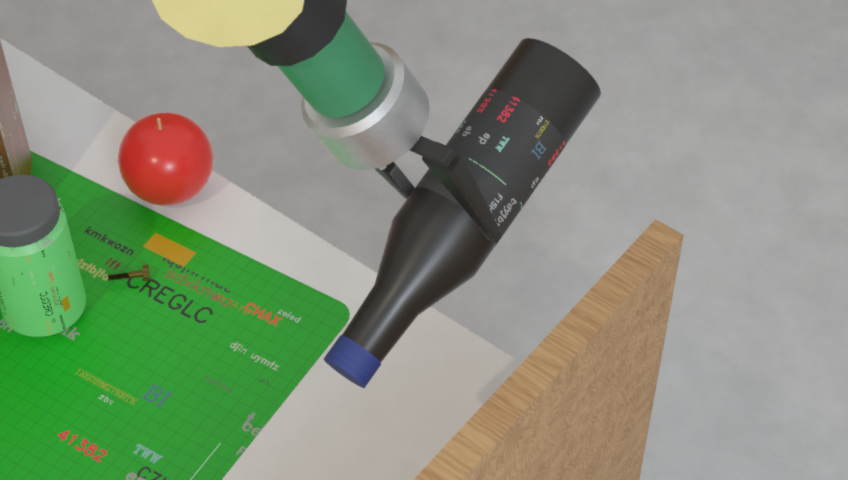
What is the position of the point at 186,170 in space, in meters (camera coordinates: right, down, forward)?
(-0.175, -0.051, 1.215)

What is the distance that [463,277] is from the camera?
0.98 meters

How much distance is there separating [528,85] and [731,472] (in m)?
0.95

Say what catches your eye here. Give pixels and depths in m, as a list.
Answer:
- bolt (132, 274): 1.203 m
- bottle (440, 226): 0.962 m

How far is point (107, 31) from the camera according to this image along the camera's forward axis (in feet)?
7.49

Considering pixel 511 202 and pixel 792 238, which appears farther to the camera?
pixel 792 238

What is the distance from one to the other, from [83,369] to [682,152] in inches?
45.27

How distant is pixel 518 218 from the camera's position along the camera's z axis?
6.760 feet

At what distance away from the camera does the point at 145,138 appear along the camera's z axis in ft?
3.98

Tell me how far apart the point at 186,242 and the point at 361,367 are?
317 millimetres

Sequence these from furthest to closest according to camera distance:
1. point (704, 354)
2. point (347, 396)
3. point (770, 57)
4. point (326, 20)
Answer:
point (770, 57) → point (704, 354) → point (347, 396) → point (326, 20)

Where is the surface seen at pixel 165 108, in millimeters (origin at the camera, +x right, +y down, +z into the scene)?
(-343, -175, 2187)

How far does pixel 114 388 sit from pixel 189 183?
169mm

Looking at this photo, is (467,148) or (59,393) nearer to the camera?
(467,148)

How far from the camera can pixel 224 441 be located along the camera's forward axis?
3.669 ft

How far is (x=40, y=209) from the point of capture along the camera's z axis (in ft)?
3.61

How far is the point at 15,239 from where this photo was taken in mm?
1091

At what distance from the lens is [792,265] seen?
2.01 metres
